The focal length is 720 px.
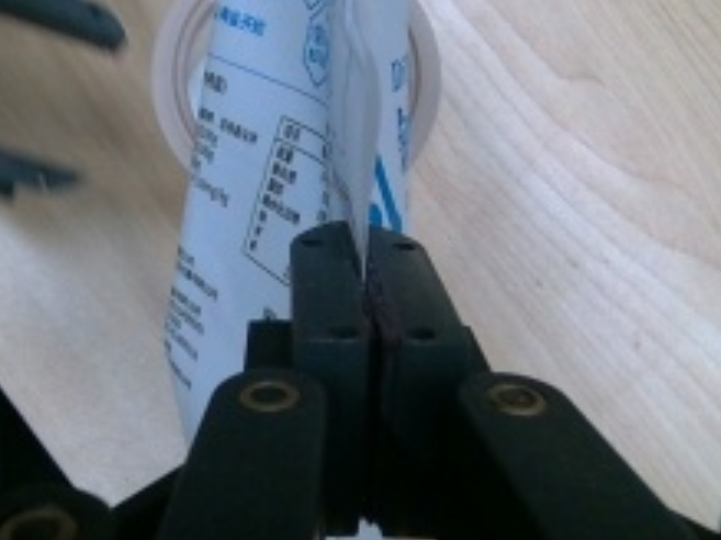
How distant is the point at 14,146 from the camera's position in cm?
27.1

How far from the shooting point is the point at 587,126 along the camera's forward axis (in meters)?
0.300

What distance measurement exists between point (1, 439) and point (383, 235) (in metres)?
0.257

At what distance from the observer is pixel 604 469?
0.213 ft

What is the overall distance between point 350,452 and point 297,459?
0.065 feet

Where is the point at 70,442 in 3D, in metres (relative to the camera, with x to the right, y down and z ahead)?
(-0.114, 0.068, 0.272)

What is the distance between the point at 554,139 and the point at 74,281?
0.201m

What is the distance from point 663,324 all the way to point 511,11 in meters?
0.141

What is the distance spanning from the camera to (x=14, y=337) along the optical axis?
0.884 ft

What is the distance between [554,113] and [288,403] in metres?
0.253

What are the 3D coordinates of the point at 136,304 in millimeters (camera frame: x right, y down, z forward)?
(-89, 14, 276)

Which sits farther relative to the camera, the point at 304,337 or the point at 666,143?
the point at 666,143

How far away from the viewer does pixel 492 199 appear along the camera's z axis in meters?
0.295

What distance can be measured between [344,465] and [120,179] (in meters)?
0.222

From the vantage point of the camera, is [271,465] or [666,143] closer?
[271,465]

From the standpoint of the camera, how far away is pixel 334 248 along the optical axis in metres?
0.111

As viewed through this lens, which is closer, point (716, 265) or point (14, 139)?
point (14, 139)

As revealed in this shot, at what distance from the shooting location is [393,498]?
85mm

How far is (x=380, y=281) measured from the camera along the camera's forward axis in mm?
97

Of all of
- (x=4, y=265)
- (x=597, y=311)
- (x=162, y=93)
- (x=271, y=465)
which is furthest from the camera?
(x=597, y=311)

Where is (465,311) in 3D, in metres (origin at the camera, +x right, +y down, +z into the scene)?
(0.041, 0.016, 0.292)

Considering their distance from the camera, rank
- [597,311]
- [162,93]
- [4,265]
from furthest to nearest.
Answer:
[597,311]
[4,265]
[162,93]

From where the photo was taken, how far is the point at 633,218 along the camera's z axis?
0.991ft
